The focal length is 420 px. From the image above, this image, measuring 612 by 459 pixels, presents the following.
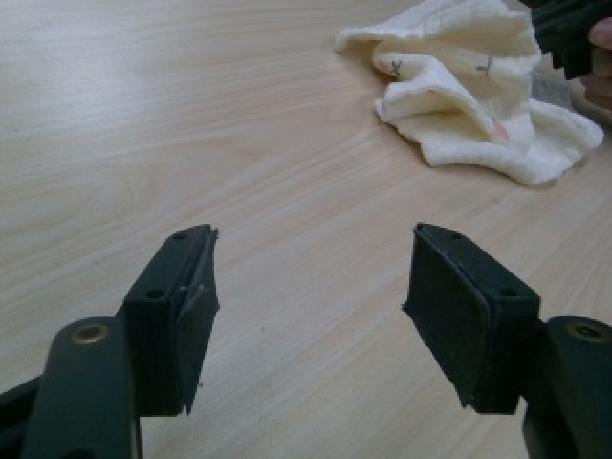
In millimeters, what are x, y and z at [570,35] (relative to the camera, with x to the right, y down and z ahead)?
(197, -145, 325)

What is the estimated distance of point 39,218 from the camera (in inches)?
6.28

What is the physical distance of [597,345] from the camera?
2.66 inches

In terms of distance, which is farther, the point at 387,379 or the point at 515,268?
the point at 515,268

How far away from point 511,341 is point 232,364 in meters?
0.10

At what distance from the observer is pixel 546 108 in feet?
1.04

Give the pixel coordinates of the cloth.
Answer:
[469,90]

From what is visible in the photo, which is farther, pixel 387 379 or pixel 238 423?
pixel 387 379

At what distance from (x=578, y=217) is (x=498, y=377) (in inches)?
9.95

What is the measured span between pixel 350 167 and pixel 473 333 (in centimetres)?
17.1

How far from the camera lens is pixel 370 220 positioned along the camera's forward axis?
0.22 meters

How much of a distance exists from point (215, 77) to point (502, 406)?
0.767ft

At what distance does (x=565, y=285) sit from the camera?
238 mm

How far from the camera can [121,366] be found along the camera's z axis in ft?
0.19

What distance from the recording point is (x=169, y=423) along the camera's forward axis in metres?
0.13

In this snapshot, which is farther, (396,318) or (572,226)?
(572,226)

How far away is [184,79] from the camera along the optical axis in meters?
0.24

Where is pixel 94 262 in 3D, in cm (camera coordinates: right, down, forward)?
(-8.3, 1.3, 15.7)
